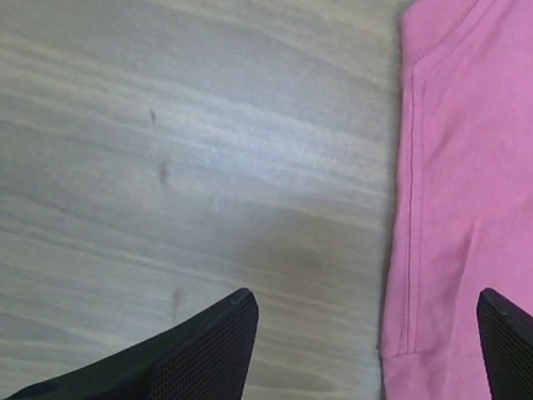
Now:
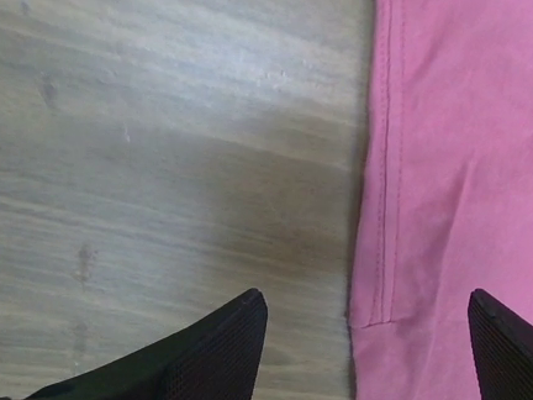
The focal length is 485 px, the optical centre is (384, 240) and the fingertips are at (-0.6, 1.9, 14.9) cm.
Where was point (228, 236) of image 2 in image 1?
[288, 283]
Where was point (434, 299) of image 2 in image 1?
[450, 333]
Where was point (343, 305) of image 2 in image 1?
[376, 340]
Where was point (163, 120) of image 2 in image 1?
[243, 194]
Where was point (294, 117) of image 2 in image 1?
[340, 191]
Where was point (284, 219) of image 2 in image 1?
[331, 269]
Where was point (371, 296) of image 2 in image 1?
[399, 330]
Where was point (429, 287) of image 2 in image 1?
[446, 322]
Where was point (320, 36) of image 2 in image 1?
[360, 131]
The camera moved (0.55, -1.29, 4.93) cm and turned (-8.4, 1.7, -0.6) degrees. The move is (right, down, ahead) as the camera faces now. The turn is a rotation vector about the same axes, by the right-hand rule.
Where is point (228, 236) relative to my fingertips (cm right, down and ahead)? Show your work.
In image 1: (288, 283)
Lens distortion: small
Without the rotation = (288, 283) rotated by (8.4, -1.7, 0.6) degrees = (273, 211)
Disparity in x = 273 - 228 = 45 px
Pixels from centre = 273 - 384 = -111 px
Depth = (focal length × move right - pixels from centre × move ahead) / disparity = (485 × 0.55 - (-111) × 4.93) / 45 = (266.75 - (-547.23)) / 45 = 813.98 / 45 = 18.1 cm
Right of the camera = (x - centre x) × depth / focal length = (228 - 384) × 18.1 / 485 = -5.8 cm
Down from the camera = (y - centre y) × depth / focal length = (236 - 240) × 18.1 / 485 = -0.1 cm
Offset = (right, down, depth) - fingertips = (-5.8, -0.1, 18.1) - (-0.6, 1.9, 14.9) = (-5.2, -2.0, 3.2) cm
Between the fingers? no
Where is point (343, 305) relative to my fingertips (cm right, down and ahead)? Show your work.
In image 1: (376, 340)
Lens distortion: small
Without the rotation = (376, 340) rotated by (8.4, -1.7, 0.6) degrees = (361, 267)
Disparity in y = 267 - 305 = -38 px
Pixels from centre = 267 - 240 = 27 px
Depth = (focal length × move down - pixels from centre × move ahead) / disparity = (485 × (-1.29) - 27 × 4.93) / (-38) = (-625.65 - 133.11) / (-38) = -758.76 / (-38) = 20.0 cm
Right of the camera = (x - centre x) × depth / focal length = (343 - 384) × 20.0 / 485 = -1.7 cm
Down from the camera = (y - centre y) × depth / focal length = (305 - 240) × 20.0 / 485 = 2.7 cm
Offset = (right, down, depth) - fingertips = (-1.7, 2.7, 20.0) - (-0.6, 1.9, 14.9) = (-1.1, 0.8, 5.1) cm
Between the fingers? no
